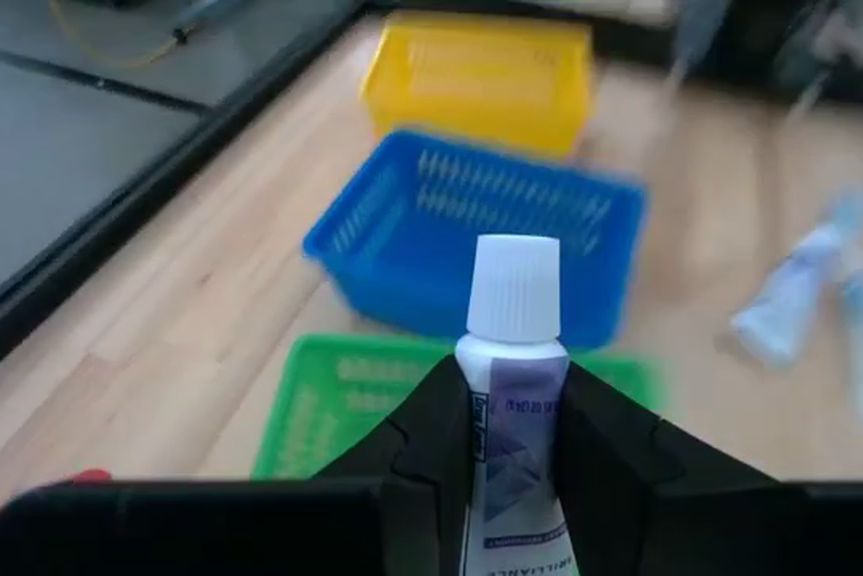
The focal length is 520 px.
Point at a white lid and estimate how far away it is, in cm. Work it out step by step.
Position in the image: (515, 280)
Edges: (513, 236), (513, 343)
Apparent size = 343 - 236 = 107 px
Actual size ~ 2.1 cm
Distance from the camera = focal length * actual size / apparent size = 520 * 2.1 / 107 = 10.2 cm
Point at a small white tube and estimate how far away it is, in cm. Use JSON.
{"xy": [771, 322], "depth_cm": 28.8}
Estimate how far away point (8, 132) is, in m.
1.72
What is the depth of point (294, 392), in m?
0.21
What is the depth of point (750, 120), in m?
0.43
